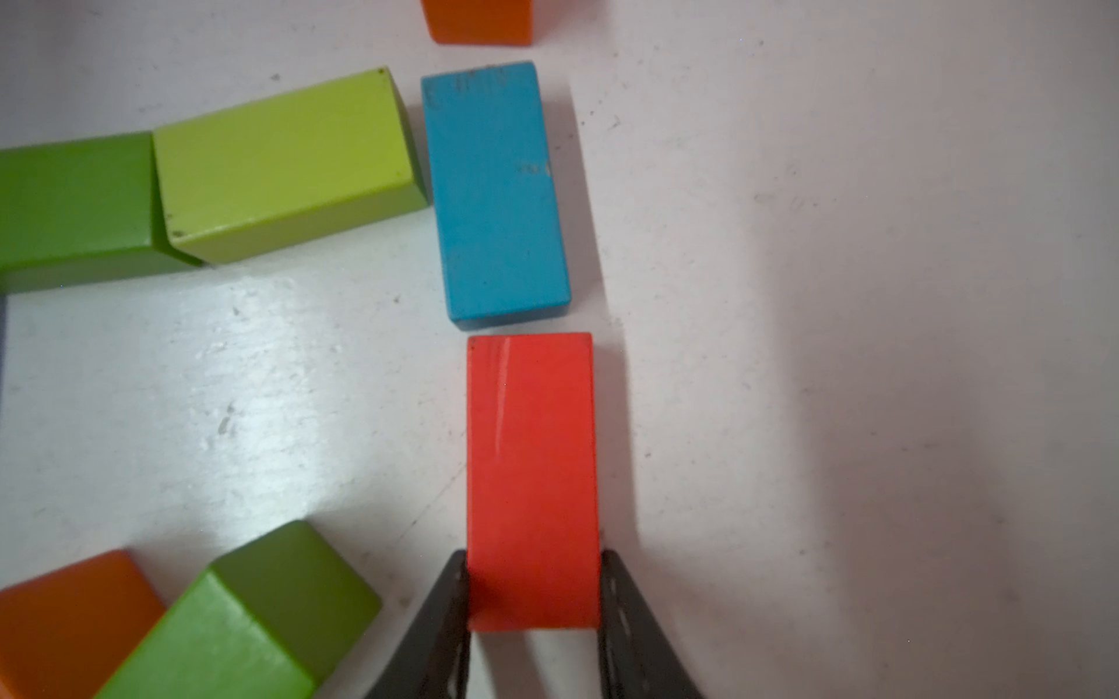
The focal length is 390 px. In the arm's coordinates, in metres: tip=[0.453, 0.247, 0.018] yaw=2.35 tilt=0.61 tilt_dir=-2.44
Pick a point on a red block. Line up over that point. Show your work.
Red block: at (529, 460)
Going straight down, the gripper lands at: (543, 572)
Offset right in the image ≈ -0.004 m
Offset up in the image ≈ 0.025 m
Image right, in the arm's axes = (cos(yaw), sin(yaw)) = (cos(2.35), sin(2.35)) = (-0.703, 0.711)
Image up, in the arm's axes = (-sin(yaw), cos(yaw)) = (-0.711, -0.703)
Move = offset right × image right + offset up × image up = -0.004 × (-0.703, 0.711) + 0.025 × (-0.711, -0.703) = (-0.015, -0.020) m
New position = tip + move = (0.453, 0.247) + (-0.015, -0.020) = (0.438, 0.227) m
Length of the move = √((-0.015)² + (-0.020)²) = 0.025 m
Lined up to begin with (within 0.02 m)? 0.025 ≥ 0.02, so no
